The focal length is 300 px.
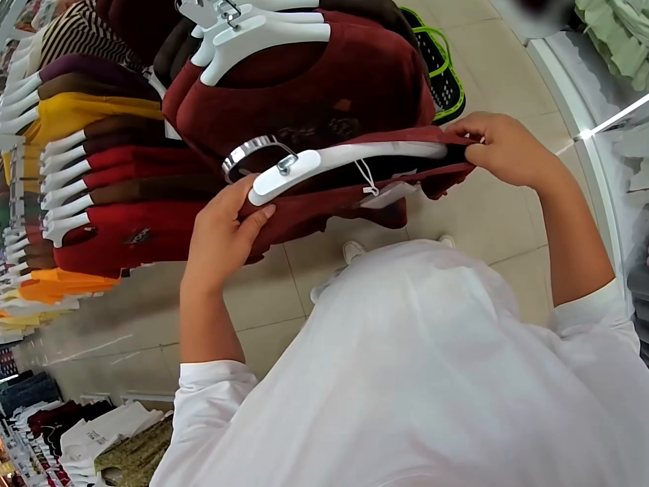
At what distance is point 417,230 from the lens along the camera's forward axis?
1.292 m

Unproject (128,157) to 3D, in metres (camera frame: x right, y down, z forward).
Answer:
(-0.386, -0.180, 0.492)

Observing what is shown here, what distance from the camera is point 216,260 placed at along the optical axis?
309mm

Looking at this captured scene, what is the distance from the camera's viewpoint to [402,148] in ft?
1.084

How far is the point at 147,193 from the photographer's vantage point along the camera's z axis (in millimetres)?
495

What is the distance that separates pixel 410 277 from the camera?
0.316 meters

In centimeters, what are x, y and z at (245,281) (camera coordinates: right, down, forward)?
(-40.2, 19.5, 150.0)

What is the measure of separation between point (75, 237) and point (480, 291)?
0.802 metres

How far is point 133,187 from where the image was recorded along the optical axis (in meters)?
0.482

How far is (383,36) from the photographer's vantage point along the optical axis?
0.320 meters

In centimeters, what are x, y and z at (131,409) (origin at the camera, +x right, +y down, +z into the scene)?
(-107.2, 91.0, 123.0)

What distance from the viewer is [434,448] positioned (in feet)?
0.491

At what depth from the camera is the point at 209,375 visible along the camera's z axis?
33.5 cm

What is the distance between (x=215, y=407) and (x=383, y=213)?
0.600 metres

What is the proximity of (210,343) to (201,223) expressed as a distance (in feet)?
0.477

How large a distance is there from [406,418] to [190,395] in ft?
0.889
